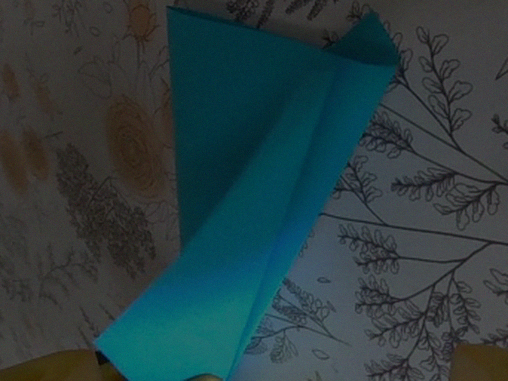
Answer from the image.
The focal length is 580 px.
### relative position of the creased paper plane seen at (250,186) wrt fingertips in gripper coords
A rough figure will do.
1 centimetre left, 0 centimetres up and 6 centimetres forward in the gripper frame.

